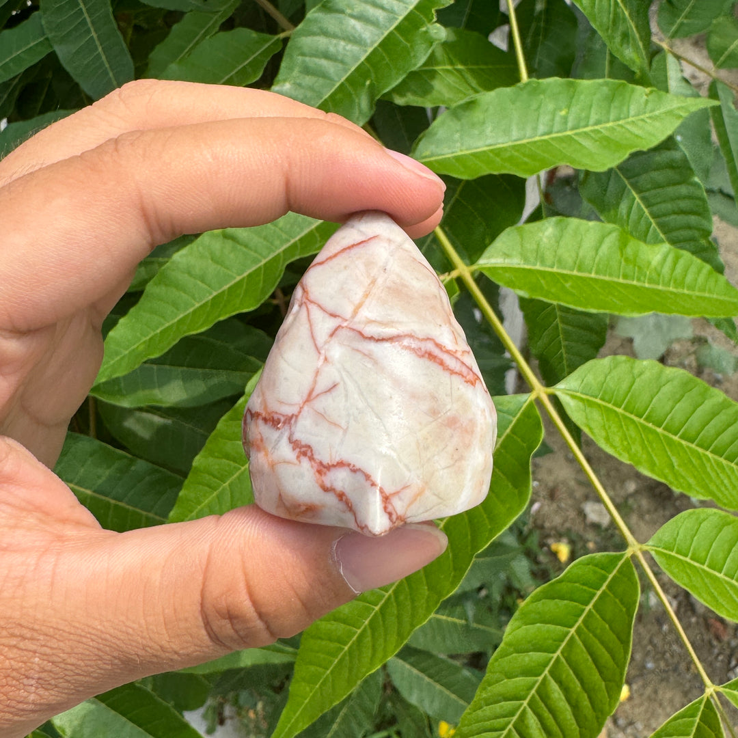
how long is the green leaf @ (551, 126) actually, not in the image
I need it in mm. 63 mm.
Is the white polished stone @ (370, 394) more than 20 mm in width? Yes.
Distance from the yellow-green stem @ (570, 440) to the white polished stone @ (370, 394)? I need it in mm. 59 mm.
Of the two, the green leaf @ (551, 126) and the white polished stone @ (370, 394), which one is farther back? The green leaf.
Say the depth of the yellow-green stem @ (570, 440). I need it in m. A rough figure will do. 0.24 m.
